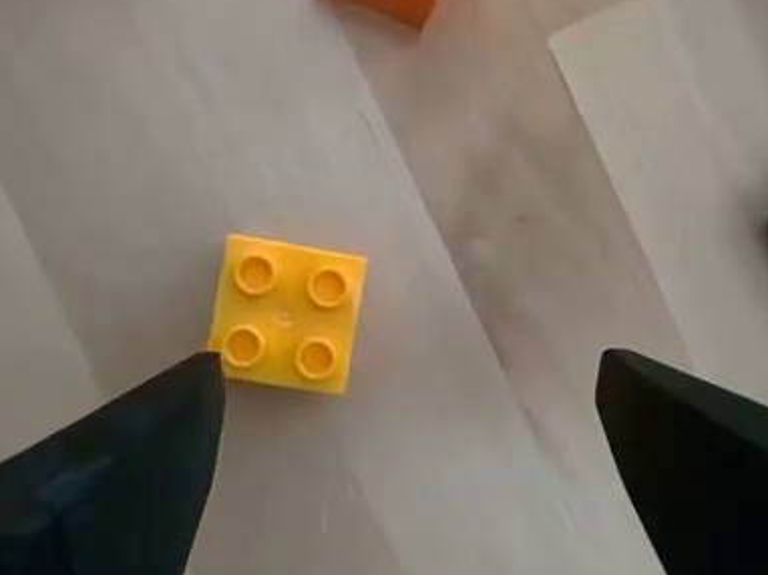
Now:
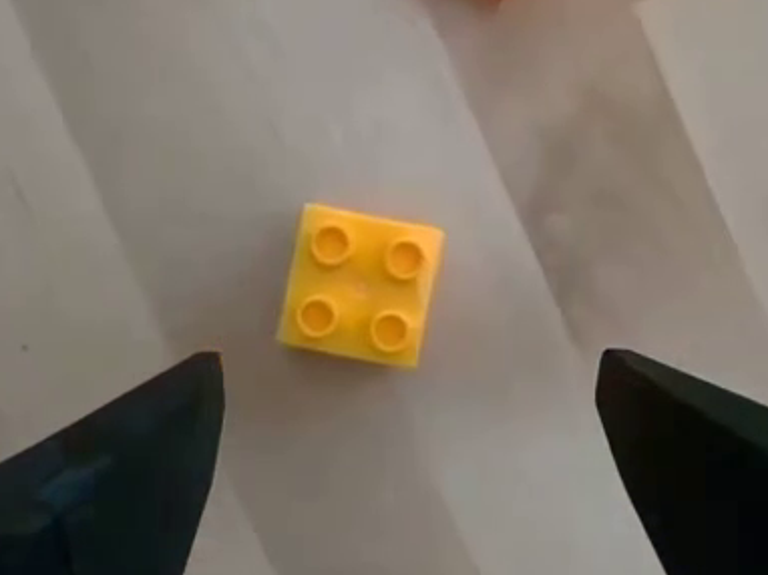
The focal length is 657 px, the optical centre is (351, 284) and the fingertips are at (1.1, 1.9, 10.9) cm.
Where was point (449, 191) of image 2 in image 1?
[373, 218]
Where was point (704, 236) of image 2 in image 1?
[621, 257]
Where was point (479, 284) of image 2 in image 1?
[406, 309]
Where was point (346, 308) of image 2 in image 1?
[272, 337]
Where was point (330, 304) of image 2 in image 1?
[256, 333]
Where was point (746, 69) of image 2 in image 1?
[652, 98]
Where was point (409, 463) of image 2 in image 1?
[341, 489]
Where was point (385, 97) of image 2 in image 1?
[307, 126]
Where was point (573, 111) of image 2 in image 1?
[491, 139]
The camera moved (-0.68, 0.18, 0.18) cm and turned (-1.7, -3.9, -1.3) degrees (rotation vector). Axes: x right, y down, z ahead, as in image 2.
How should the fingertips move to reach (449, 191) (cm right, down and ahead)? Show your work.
In image 1: (373, 218)
Lens distortion: small
Without the rotation = (373, 218) rotated by (1.7, 3.9, 1.3) degrees = (420, 199)
Parallax in x = 420 - 449 = -29 px
Pixels from centre = 420 - 351 = 69 px
Depth = (focal length * move right - pixels from centre * move ahead) / parallax = (657 * (-0.68) - 69 * 0.18) / (-29) = (-446.76 - 12.42) / (-29) = -459.18 / (-29) = 15.8 cm
Right of the camera = (x - centre x) * depth / focal length = (449 - 351) * 15.8 / 657 = 2.4 cm
Down from the camera = (y - centre y) * depth / focal length = (191 - 284) * 15.8 / 657 = -2.2 cm
From the fingertips = (right, down, depth) - fingertips = (2.4, -2.2, 15.8) - (1.1, 1.9, 10.9) = (1.3, -4.1, 4.9) cm
Between the fingers? no
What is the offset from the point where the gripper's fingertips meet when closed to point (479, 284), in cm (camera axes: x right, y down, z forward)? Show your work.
In image 1: (406, 309)
Lens distortion: small
Without the rotation = (406, 309) rotated by (1.7, 3.9, 1.3) degrees = (451, 291)
Parallax in x = 451 - 479 = -28 px
Pixels from centre = 451 - 351 = 100 px
Depth = (focal length * move right - pixels from centre * move ahead) / parallax = (657 * (-0.68) - 100 * 0.18) / (-28) = (-446.76 - 18) / (-28) = -464.76 / (-28) = 16.6 cm
Right of the camera = (x - centre x) * depth / focal length = (479 - 351) * 16.6 / 657 = 3.2 cm
Down from the camera = (y - centre y) * depth / focal length = (284 - 284) * 16.6 / 657 = 0.0 cm
From the fingertips = (right, down, depth) - fingertips = (3.2, 0.0, 16.6) - (1.1, 1.9, 10.9) = (2.1, -1.9, 5.7) cm
Between the fingers? no
